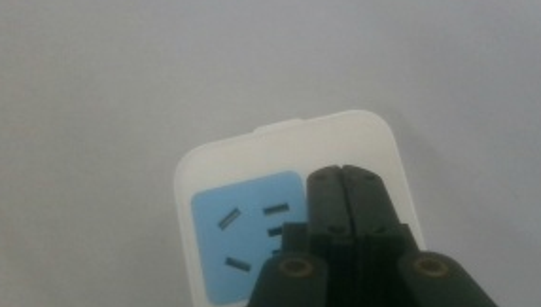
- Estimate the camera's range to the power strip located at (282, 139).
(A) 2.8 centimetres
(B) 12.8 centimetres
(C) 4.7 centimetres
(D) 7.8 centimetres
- B
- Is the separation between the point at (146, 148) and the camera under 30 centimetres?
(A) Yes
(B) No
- A
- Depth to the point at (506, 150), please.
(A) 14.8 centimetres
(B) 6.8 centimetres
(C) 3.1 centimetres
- A
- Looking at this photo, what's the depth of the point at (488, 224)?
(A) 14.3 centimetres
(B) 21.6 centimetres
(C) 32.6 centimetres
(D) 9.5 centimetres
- A
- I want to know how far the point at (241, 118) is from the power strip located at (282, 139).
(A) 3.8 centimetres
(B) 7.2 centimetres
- A
